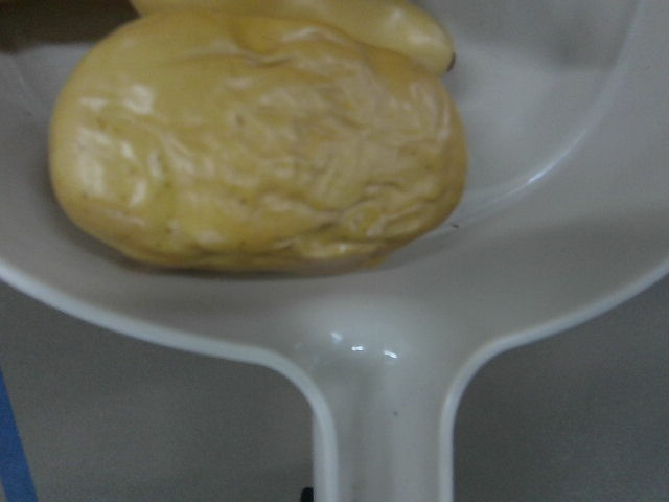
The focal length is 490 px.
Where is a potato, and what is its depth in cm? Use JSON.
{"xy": [262, 157], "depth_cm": 9.9}
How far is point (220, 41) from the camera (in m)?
0.105
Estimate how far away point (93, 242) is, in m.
0.110
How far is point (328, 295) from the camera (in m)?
0.120
